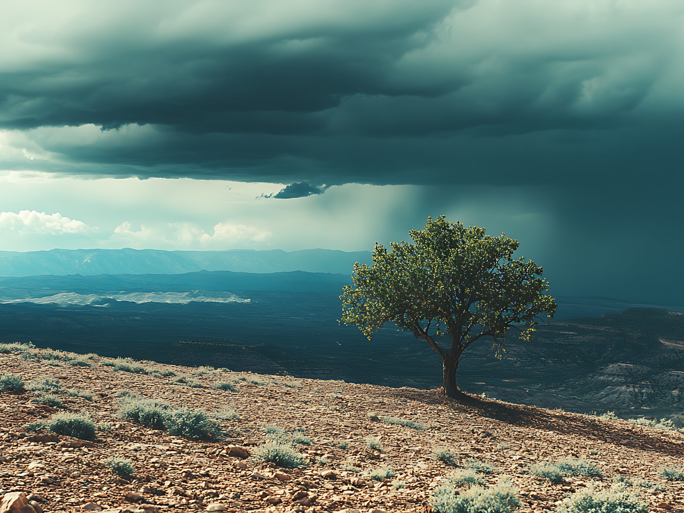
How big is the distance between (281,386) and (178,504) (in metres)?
17.3

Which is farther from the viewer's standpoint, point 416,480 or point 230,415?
point 230,415

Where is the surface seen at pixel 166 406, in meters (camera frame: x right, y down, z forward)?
(-6.20, 5.33, 15.97)

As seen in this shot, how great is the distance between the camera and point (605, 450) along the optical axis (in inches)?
706

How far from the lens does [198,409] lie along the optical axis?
17148 mm

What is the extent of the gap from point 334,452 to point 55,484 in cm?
718

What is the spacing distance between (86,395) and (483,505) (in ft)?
47.4

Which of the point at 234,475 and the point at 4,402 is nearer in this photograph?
the point at 234,475

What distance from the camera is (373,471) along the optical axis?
11.2m

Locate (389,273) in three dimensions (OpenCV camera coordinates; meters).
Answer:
(3.14, 1.16, 29.42)

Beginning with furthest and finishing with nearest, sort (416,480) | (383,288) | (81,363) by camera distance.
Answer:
1. (383,288)
2. (81,363)
3. (416,480)

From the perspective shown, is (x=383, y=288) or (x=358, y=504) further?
(x=383, y=288)

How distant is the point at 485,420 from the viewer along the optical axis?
21.9 m

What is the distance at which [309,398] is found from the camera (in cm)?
2200

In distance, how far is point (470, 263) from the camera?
93.0 feet

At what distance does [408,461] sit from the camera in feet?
42.5

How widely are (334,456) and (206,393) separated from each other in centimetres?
992

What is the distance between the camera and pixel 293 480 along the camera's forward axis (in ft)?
33.4

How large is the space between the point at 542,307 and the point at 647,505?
1909cm

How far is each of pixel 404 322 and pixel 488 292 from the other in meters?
5.60

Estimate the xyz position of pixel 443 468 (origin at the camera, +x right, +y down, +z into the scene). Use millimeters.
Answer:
(2796, 5828, 12372)

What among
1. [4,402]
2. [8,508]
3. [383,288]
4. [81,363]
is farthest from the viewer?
[383,288]

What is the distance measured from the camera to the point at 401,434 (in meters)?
16.8
